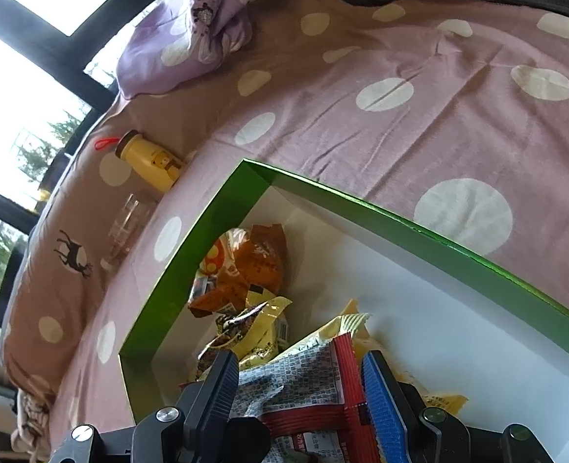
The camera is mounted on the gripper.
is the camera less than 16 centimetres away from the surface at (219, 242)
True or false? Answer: false
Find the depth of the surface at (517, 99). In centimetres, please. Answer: approx. 19.7 centimetres
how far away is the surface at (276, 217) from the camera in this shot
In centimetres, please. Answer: approx. 26.4 centimetres
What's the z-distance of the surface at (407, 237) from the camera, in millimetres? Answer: approx. 127 millimetres
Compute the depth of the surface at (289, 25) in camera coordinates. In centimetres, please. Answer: approx. 52.9 centimetres
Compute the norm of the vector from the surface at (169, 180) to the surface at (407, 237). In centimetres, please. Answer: approx. 47.1 centimetres
